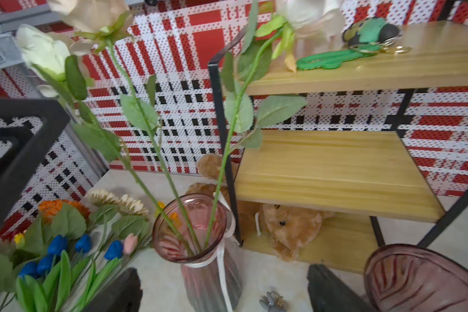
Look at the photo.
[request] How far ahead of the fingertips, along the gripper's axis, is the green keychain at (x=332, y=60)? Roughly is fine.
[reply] around 0.18 m
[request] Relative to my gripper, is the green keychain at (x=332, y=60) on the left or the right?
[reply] right
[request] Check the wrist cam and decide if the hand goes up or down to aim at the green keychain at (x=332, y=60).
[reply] up
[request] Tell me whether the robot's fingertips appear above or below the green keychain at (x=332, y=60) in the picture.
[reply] below
